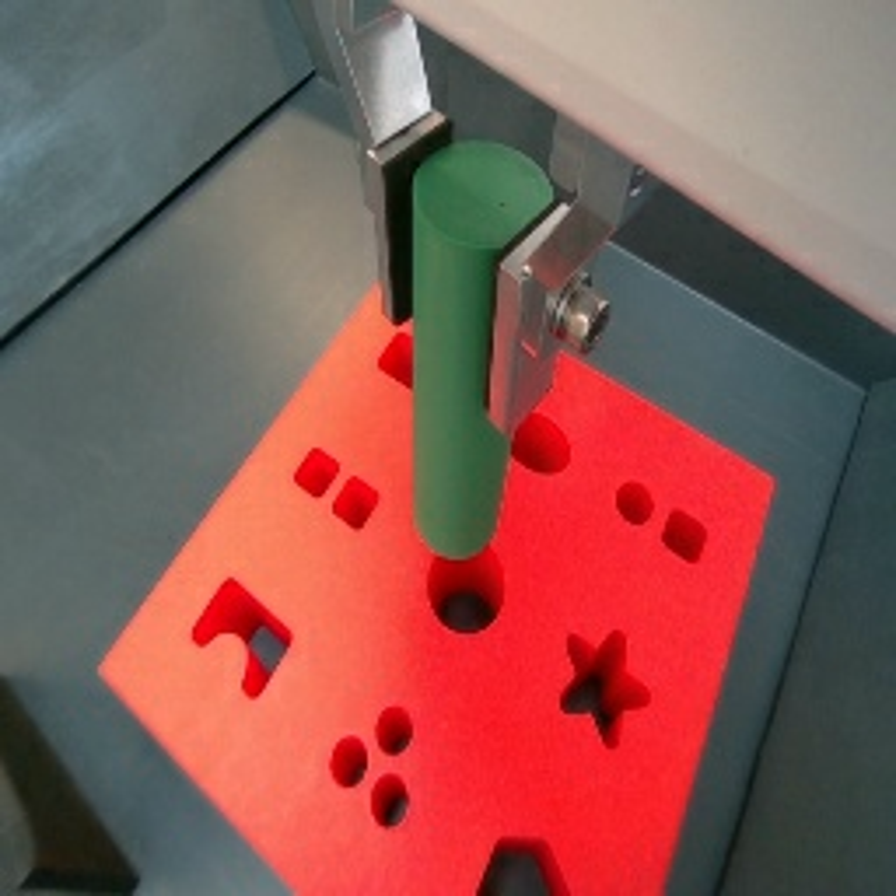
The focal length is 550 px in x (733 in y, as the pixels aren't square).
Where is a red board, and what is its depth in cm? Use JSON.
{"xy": [302, 659], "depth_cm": 23.7}
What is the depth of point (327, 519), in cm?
26.5
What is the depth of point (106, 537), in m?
0.320
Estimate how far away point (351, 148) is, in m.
0.465
